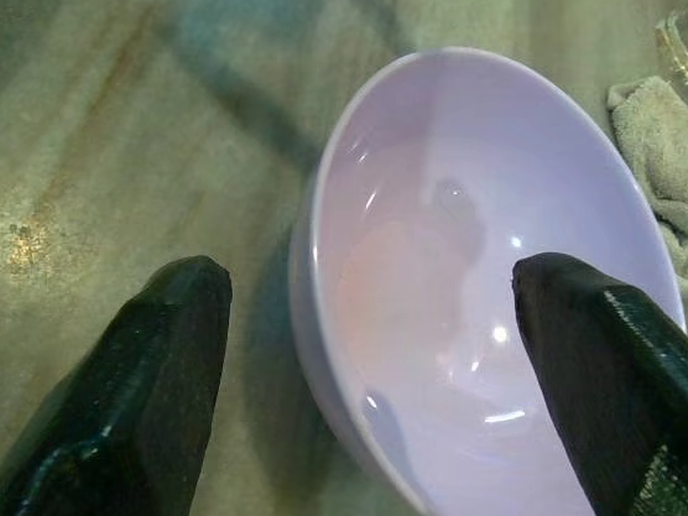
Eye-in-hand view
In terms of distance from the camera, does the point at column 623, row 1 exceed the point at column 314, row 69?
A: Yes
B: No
A: Yes
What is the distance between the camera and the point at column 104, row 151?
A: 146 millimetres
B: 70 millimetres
A: 146 millimetres
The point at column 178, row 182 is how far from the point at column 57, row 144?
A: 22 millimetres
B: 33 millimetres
B: 33 millimetres
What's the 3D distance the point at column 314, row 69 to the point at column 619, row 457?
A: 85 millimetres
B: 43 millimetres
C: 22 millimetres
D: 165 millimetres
D: 165 millimetres
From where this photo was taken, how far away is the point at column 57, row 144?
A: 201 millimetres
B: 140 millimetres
B: 140 millimetres
